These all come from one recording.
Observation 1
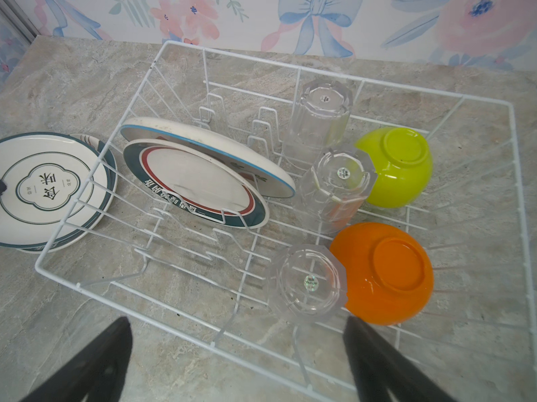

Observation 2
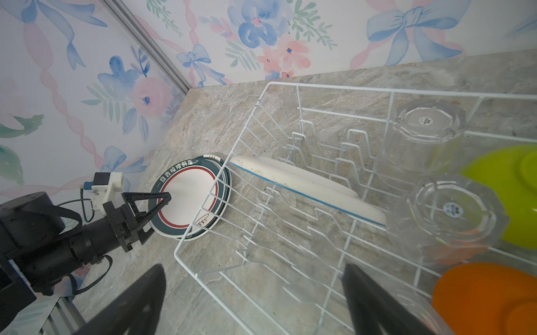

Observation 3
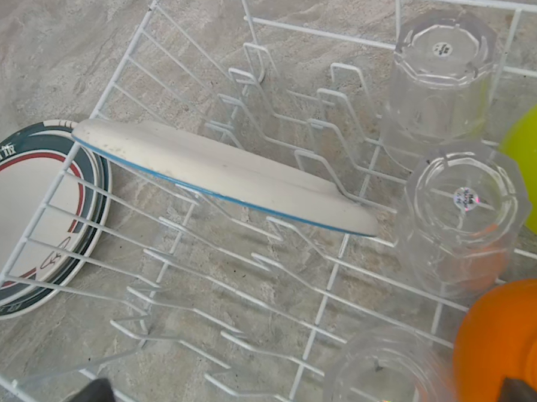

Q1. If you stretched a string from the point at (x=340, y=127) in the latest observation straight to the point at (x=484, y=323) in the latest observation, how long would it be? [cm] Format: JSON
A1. {"value_cm": 20.8}

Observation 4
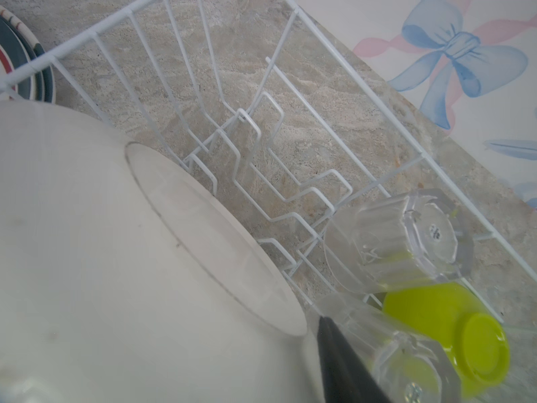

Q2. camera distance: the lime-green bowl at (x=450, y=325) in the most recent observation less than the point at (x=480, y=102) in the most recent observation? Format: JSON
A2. {"value": true}

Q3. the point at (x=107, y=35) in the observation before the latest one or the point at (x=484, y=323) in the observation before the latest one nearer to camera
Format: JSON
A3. {"value": "point at (x=484, y=323) in the observation before the latest one"}

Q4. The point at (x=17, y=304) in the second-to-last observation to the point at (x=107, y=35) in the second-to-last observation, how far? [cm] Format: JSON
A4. {"value_cm": 31.8}

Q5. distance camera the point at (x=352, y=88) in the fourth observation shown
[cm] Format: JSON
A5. {"value_cm": 31.8}

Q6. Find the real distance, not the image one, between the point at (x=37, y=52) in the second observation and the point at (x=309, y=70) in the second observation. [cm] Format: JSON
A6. {"value_cm": 64.8}

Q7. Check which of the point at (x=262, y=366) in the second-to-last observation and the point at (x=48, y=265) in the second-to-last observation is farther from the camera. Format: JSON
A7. {"value": "point at (x=48, y=265) in the second-to-last observation"}

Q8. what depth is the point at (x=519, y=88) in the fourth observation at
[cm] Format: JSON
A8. {"value_cm": 27.7}

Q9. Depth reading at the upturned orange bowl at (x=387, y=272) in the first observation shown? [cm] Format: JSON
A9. {"value_cm": 25.6}

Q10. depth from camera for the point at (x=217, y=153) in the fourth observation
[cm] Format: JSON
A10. {"value_cm": 25.3}

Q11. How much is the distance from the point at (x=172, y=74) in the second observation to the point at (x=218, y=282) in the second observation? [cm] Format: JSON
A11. {"value_cm": 67.8}

